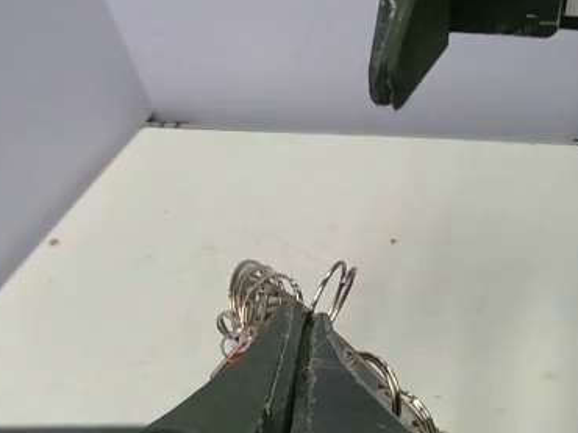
<question>Need the farther of point <271, 343> and point <225, 230> from the camera.</question>
<answer>Probably point <225, 230>.</answer>
<question>How far is point <310, 325> located from point <271, 343>?</question>
<answer>Close to 1.5 centimetres.</answer>
<question>From the camera, how far is point <539, 311>?</question>
<answer>That's 56.2 centimetres.</answer>
